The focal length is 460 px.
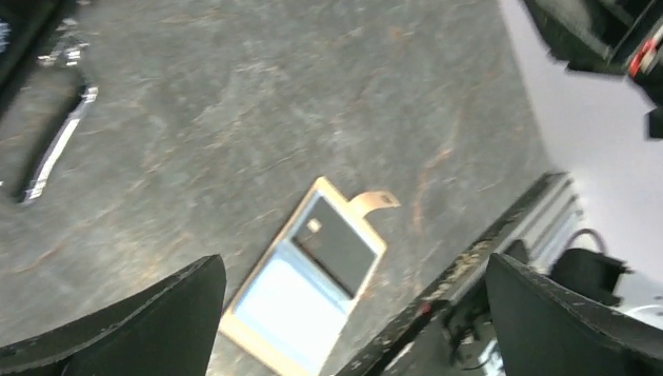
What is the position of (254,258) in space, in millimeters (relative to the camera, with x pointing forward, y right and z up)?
(369, -62, -57)

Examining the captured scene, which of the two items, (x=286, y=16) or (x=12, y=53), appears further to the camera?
(x=286, y=16)

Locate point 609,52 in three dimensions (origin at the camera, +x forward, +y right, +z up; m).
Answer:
(0.255, 0.161, 0.079)

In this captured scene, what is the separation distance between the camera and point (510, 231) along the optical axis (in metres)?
0.61

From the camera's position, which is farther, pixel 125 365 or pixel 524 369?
pixel 524 369

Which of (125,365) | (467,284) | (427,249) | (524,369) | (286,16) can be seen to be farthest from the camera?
(467,284)

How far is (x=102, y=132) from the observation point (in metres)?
0.31

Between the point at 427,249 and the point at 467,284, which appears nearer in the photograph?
the point at 427,249

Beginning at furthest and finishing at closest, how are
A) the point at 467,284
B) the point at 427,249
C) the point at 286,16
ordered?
the point at 467,284
the point at 427,249
the point at 286,16

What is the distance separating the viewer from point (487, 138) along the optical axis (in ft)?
1.98

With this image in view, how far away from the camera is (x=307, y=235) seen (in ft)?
1.31

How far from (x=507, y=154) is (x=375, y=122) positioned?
0.26 meters

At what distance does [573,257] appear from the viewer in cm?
47.4

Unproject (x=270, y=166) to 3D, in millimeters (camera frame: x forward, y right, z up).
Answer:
(390, -50, 17)

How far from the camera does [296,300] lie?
1.252 ft

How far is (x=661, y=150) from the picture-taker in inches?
24.43

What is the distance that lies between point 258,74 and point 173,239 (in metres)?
0.15

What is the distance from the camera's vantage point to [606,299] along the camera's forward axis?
1.385 ft

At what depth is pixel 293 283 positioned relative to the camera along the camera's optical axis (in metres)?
0.38

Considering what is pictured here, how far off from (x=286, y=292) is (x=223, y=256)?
0.06 metres

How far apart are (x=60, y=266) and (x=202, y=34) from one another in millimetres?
198

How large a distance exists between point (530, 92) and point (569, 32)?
0.49 metres

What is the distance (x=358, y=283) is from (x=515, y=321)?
31.9 cm
